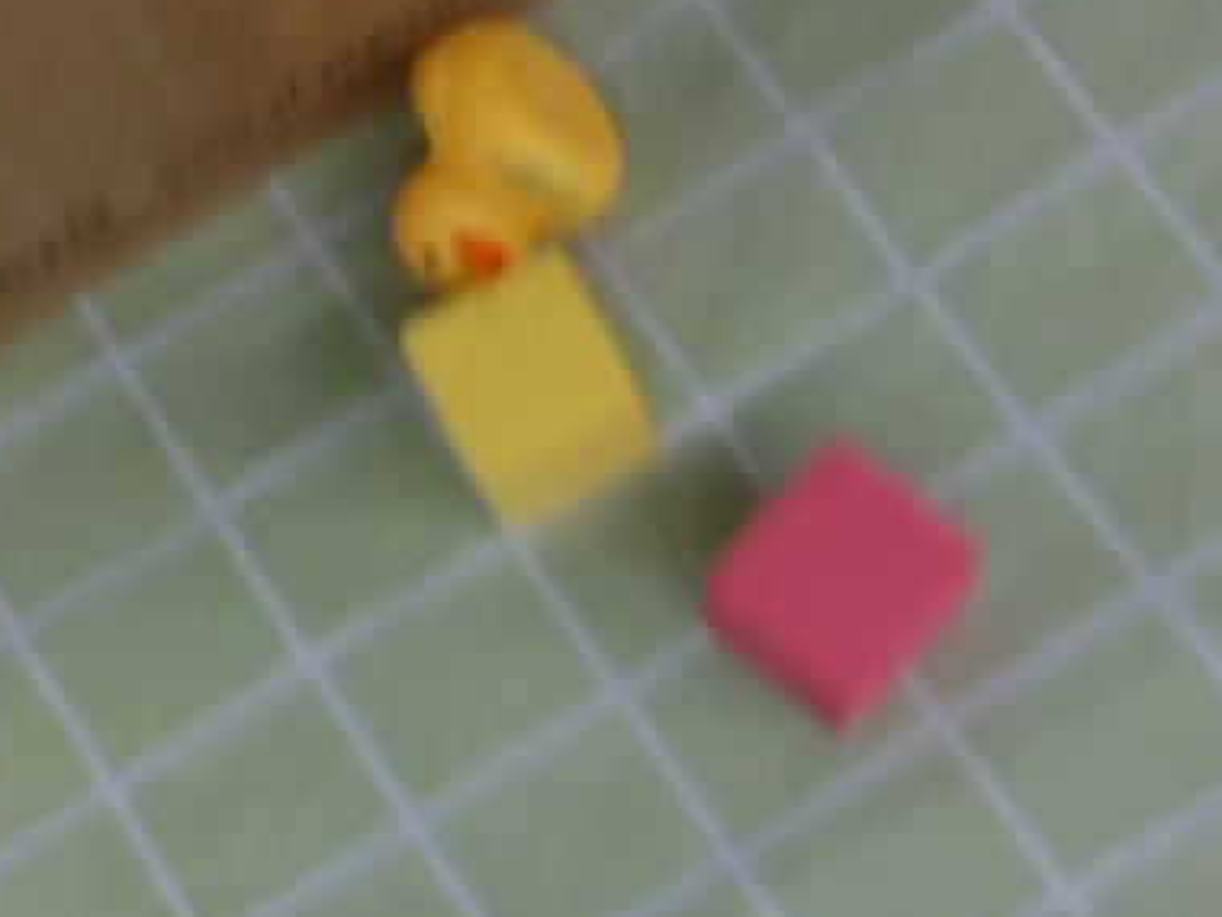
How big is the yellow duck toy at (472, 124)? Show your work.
Physical size ≈ 4.3 cm
Endpoints: (430, 47), (536, 242)
Apparent size = √((536 − 430)² + (242 − 47)²) = 222 px
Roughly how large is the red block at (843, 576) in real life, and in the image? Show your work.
Physical size ≈ 4.3 cm
Endpoints: (768, 674), (908, 493)
Apparent size = √((908 − 768)² + (674 − 493)²) = 229 px
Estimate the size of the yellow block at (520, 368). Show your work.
Physical size ≈ 5.0 cm
Endpoints: (477, 287), (587, 494)
Apparent size = √((587 − 477)² + (494 − 287)²) = 234 px
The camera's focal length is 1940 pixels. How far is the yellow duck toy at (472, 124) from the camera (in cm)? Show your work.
Depth = focal length × physical size / apparent size = 1940 × 4.3 / 222 = 37.6 cm
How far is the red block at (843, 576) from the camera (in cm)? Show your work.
Depth = focal length × physical size / apparent size = 1940 × 4.3 / 229 = 36.4 cm
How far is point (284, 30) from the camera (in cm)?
37.7
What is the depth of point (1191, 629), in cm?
39.0
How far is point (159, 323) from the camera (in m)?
0.428
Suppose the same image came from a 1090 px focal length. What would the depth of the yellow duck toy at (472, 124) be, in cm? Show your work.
Depth = focal length × physical size / apparent size = 1090 × 4.3 / 222 = 21.1 cm
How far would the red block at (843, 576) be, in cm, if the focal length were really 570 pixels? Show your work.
Depth = focal length × physical size / apparent size = 570 × 4.3 / 229 = 10.7 cm
